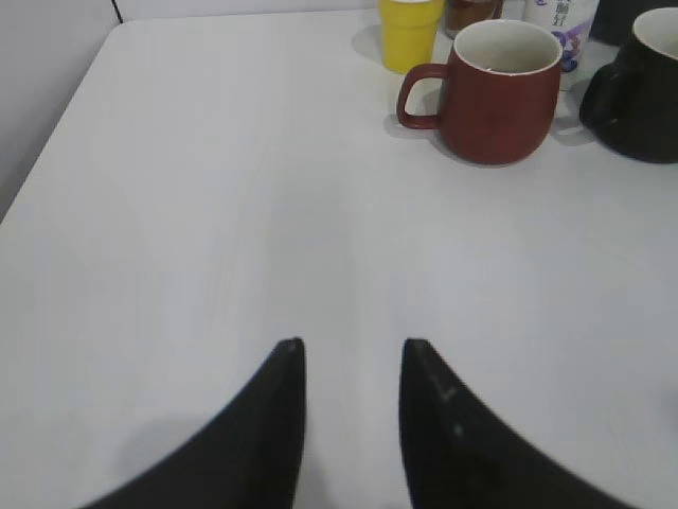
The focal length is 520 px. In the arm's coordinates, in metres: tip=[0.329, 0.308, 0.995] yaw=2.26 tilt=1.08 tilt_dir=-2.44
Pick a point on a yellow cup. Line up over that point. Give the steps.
Yellow cup: pixel (410, 32)
Going straight down, the gripper lands: below the image
Gap right in the image: about 0.056 m
Gap up in the image: about 0.397 m
Image right, in the arm's axes = (cos(yaw), sin(yaw)) = (cos(2.26), sin(2.26)) = (-0.636, 0.772)
Image up, in the arm's axes = (-sin(yaw), cos(yaw)) = (-0.772, -0.636)
Move = gap right * image right + gap up * image up = 0.056 * (-0.636, 0.772) + 0.397 * (-0.772, -0.636) = (-0.342, -0.209) m
New position = tip + move = (0.329, 0.308) + (-0.342, -0.209) = (-0.013, 0.099) m
Distance to move = sqrt((-0.342)^2 + (-0.209)^2) = 0.401 m
Lined up already (within 0.02 m)? 0.401 >= 0.02, so no
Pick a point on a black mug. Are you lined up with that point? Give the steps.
Black mug: pixel (645, 89)
Going straight down, the gripper lands: below the image
Gap right in the image: about 0.213 m
Gap up in the image: about 0.276 m
Image right, in the arm's axes = (cos(yaw), sin(yaw)) = (cos(2.26), sin(2.26)) = (-0.636, 0.772)
Image up, in the arm's axes = (-sin(yaw), cos(yaw)) = (-0.772, -0.636)
Move = gap right * image right + gap up * image up = 0.213 * (-0.636, 0.772) + 0.276 * (-0.772, -0.636) = (-0.349, -0.011) m
New position = tip + move = (0.329, 0.308) + (-0.349, -0.011) = (-0.020, 0.297) m
Distance to move = sqrt((-0.349)^2 + (-0.011)^2) = 0.349 m
Lined up (within 0.02 m)? 0.349 >= 0.02, so no
